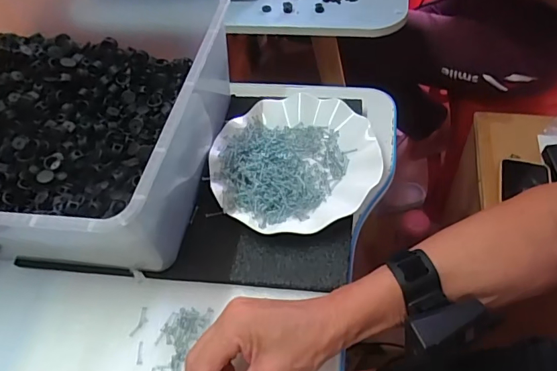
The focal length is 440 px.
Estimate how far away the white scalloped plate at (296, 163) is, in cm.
49.3
